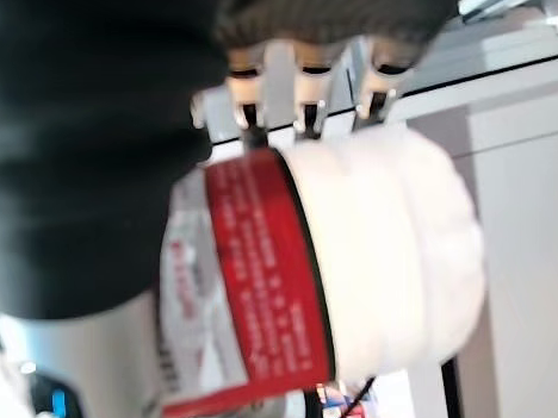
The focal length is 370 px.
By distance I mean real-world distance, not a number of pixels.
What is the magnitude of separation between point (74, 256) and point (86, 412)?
4.1 cm

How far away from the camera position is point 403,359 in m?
0.091

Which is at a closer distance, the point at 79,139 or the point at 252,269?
the point at 79,139

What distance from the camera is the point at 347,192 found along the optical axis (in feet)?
0.288

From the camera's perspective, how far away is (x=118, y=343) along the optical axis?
7.1 centimetres

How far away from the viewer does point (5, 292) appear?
5.9 centimetres

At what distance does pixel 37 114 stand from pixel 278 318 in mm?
59

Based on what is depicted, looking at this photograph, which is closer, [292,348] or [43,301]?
[43,301]

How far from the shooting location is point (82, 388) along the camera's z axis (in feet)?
0.238

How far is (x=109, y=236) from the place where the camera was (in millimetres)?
60

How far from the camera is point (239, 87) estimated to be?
0.159m

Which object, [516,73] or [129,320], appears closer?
[129,320]

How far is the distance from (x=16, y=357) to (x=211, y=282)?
4.1 centimetres

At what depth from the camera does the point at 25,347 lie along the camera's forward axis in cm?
6.6

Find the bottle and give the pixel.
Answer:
(383, 257)

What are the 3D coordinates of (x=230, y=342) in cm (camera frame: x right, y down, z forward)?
(-1.1, 3.0, 8.2)

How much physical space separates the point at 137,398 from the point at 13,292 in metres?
0.037

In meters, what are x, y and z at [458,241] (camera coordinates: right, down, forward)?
(0.041, 0.008, 0.088)
